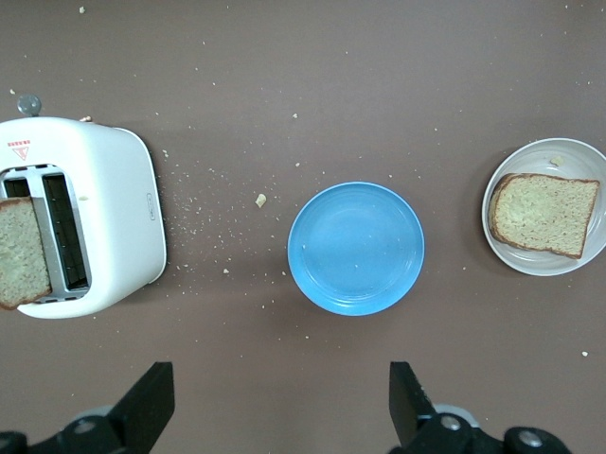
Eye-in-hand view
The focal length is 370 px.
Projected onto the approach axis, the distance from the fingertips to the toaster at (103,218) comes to 236 mm.
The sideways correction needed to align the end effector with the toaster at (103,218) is 210 mm to the left.
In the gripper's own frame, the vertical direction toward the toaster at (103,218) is up.
